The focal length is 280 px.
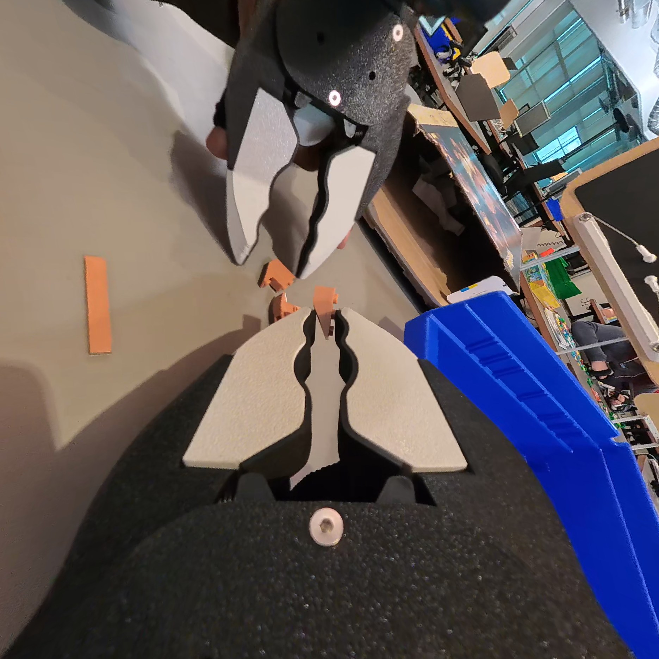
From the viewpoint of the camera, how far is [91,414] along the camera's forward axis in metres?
0.117

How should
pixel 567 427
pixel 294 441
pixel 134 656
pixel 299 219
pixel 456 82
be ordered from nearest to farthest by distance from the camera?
pixel 134 656 < pixel 294 441 < pixel 299 219 < pixel 567 427 < pixel 456 82

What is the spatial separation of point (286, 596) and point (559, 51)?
803.4 centimetres

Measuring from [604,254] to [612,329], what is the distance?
195.4 cm

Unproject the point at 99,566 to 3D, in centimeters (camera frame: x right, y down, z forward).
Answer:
(-3.9, 4.0, 4.7)

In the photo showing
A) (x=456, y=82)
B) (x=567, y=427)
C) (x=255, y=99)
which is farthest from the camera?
(x=456, y=82)

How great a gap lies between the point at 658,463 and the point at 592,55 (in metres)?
6.801

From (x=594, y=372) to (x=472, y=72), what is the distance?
2.415 meters

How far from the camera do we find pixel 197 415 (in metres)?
0.073

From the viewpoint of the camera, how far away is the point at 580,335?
68.87 inches

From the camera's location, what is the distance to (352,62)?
5.58 inches

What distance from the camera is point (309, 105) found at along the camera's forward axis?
16.1 cm

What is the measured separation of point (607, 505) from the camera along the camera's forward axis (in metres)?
0.295

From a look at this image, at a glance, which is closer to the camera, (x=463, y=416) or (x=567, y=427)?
(x=463, y=416)

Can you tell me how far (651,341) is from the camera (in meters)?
0.343

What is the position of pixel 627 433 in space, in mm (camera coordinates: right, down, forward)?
(1530, 531, 1476)

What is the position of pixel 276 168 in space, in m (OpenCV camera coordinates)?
(-0.030, -0.091, 0.159)

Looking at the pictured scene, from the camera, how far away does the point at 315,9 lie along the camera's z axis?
12.7cm

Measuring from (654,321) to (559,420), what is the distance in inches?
7.72

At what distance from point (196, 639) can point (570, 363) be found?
1.835m

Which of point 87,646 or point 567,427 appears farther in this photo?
point 567,427

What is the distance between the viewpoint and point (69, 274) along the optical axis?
12.9cm

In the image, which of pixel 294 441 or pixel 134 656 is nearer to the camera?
pixel 134 656
